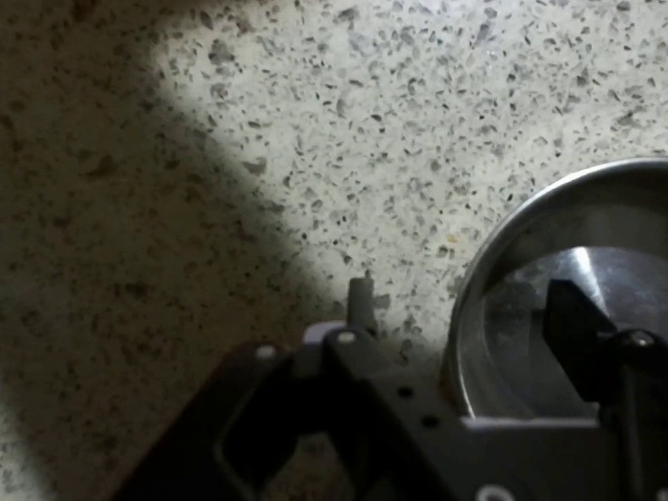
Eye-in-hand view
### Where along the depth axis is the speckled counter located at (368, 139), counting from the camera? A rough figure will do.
7 in

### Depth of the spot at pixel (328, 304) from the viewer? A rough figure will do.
8 in

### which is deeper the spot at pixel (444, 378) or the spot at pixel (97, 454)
The spot at pixel (97, 454)

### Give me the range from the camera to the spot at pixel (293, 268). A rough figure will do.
8 in

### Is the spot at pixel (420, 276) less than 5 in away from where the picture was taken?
No

